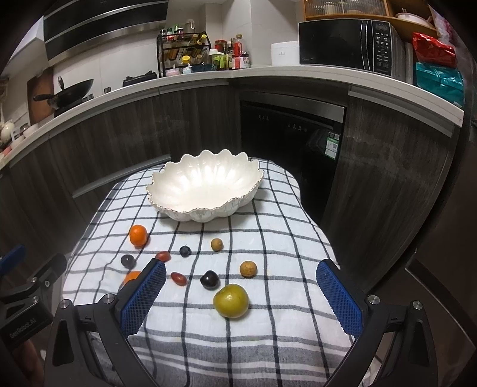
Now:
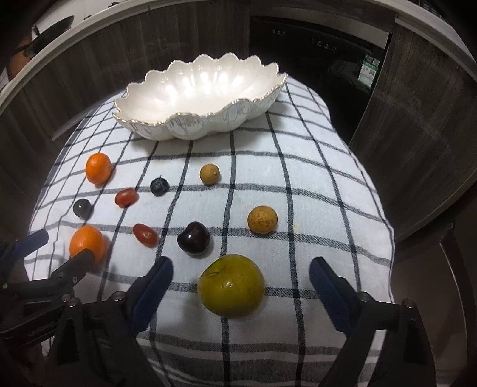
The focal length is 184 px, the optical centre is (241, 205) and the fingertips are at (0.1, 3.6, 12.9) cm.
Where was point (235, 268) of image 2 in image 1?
[233, 289]
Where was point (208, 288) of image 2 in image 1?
[219, 298]
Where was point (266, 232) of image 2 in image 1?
[250, 275]
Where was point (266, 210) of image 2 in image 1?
[249, 262]
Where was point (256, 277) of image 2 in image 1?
[243, 293]
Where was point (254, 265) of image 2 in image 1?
[243, 289]
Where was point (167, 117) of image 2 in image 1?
[189, 208]
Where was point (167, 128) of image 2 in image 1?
[189, 215]
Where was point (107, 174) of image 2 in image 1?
[145, 240]
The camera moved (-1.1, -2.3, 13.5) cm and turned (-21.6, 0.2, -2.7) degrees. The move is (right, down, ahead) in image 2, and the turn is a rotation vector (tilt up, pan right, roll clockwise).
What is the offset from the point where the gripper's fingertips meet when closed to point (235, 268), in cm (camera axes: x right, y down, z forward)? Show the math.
Match in image 1: (233, 289)
Lens distortion: too large to triangulate
Depth by eye ~ 11.5 cm
Right of the camera ~ -0.4 cm
Down from the camera ~ 4.1 cm
From the fingertips = (right, down, depth) - fingertips = (-0.4, 4.1, 11.5) - (0.1, 3.6, 12.9) = (-0.5, 0.5, -1.4) cm
Would the fingertips close on that exact spot? yes
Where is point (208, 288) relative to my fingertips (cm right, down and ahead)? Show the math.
Match in image 1: (219, 298)
Lens distortion: too large to triangulate
Depth by eye ~ 11.0 cm
Right of the camera ~ -2.1 cm
Down from the camera ~ 5.4 cm
From the fingertips = (right, down, depth) - fingertips = (-2.1, 5.4, 11.0) - (0.1, 3.6, 12.9) = (-2.2, 1.8, -1.9) cm
Would the fingertips close on that exact spot? maybe
